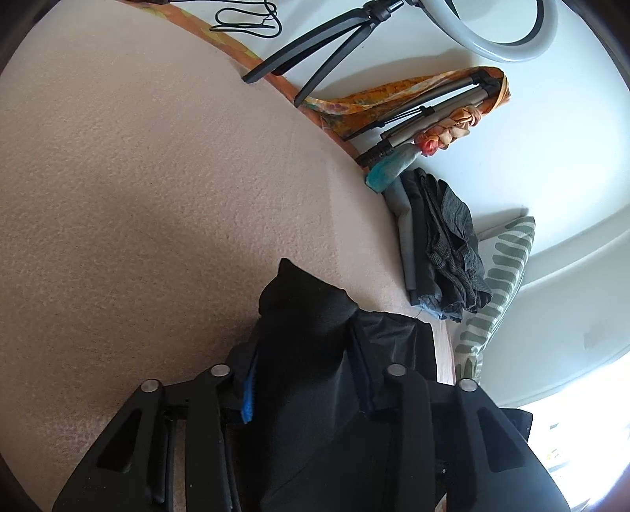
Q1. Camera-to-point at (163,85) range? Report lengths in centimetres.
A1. 12.1 cm.

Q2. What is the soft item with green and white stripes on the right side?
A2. It looks like a pillow or cushion.

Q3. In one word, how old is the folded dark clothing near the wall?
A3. Unknown; the photo can't show its age.

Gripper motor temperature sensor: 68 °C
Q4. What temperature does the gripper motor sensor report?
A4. 68 °C

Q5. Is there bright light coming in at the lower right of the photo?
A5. Yes, there is.

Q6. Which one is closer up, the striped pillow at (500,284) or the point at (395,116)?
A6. The point at (395,116).

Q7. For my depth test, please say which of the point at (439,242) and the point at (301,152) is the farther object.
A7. The point at (439,242).

